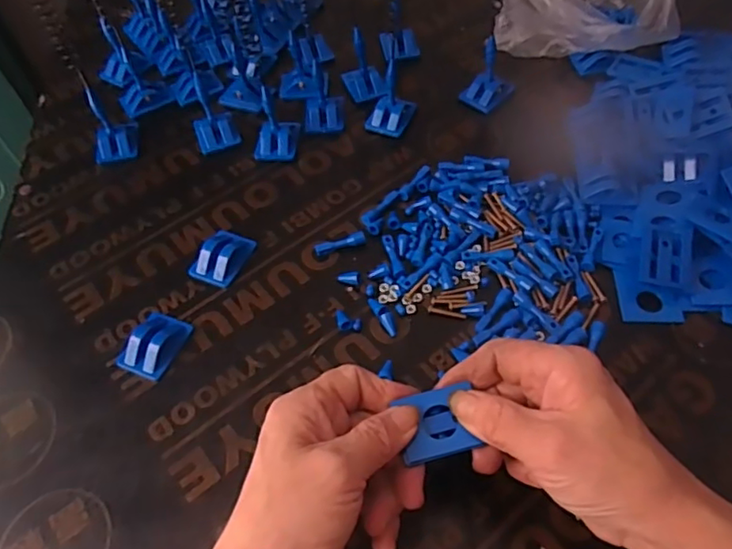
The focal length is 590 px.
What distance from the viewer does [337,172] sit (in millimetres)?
495

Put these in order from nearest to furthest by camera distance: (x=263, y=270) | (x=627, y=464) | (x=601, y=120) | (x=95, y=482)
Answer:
(x=627, y=464) → (x=95, y=482) → (x=263, y=270) → (x=601, y=120)

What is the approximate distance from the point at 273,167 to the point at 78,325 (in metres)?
0.19

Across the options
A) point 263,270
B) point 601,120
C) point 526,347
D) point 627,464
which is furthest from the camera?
point 601,120

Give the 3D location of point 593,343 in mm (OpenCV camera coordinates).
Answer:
(150, 46, 378)

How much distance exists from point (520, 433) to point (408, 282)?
0.567 ft

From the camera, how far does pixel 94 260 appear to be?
45.9 centimetres

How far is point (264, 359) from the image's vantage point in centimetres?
39.9

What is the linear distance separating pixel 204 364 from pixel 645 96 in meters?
0.42

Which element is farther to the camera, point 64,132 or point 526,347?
point 64,132

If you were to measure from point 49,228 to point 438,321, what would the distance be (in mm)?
318

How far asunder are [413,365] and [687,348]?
0.18 m

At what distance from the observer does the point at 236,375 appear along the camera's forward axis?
15.54 inches

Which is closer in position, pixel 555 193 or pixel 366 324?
pixel 366 324

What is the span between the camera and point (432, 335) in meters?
0.40

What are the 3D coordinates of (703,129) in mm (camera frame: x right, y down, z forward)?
(272, -117, 459)

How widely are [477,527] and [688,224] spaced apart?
260mm

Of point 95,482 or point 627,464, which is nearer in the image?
point 627,464

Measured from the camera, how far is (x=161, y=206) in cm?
48.7

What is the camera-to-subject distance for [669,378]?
365 millimetres

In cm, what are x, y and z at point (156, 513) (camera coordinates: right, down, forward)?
(-12.1, 13.9, 34.9)

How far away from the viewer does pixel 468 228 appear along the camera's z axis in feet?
1.45

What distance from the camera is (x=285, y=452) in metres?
0.27
